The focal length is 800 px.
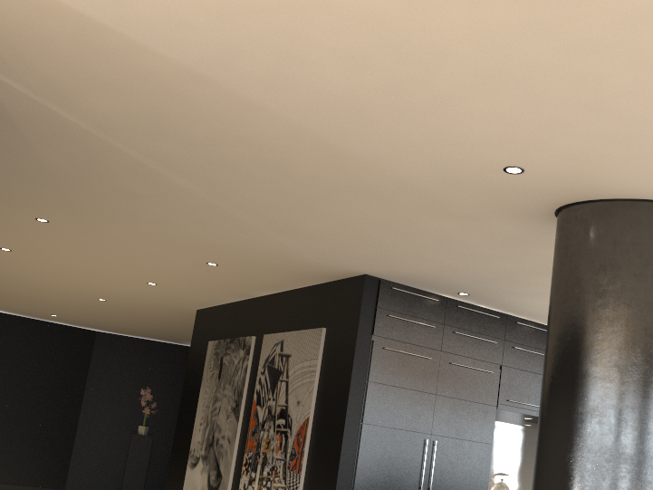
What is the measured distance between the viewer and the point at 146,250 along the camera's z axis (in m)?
6.94

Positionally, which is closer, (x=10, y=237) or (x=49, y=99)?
(x=49, y=99)

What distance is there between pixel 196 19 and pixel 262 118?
83 centimetres

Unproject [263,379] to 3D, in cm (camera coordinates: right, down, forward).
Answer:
(-61, 129, 763)

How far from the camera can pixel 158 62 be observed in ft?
11.2

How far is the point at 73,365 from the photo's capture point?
1328 centimetres

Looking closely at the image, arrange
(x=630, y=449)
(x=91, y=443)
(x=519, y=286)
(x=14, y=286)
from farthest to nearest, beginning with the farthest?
(x=91, y=443)
(x=14, y=286)
(x=519, y=286)
(x=630, y=449)

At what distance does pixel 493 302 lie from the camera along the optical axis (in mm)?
6942

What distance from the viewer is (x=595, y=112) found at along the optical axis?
3.21 meters

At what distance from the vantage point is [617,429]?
3754 mm

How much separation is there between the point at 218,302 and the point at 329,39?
6.26 m

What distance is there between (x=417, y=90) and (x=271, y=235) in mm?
2747

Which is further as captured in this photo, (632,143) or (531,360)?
(531,360)

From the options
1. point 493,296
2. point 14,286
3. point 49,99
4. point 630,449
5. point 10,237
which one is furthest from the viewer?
point 14,286

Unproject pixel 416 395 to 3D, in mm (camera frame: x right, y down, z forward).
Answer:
(753, 1263, 6624)

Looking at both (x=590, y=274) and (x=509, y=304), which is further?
(x=509, y=304)

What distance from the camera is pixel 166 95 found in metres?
3.73

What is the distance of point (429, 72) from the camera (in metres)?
3.12

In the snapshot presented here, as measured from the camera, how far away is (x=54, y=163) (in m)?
4.96

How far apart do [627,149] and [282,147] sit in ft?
5.48

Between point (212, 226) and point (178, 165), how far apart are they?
49.4 inches

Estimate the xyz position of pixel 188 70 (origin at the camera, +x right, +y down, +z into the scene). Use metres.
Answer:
(-0.57, -0.72, 3.44)

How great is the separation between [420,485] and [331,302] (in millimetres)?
1733
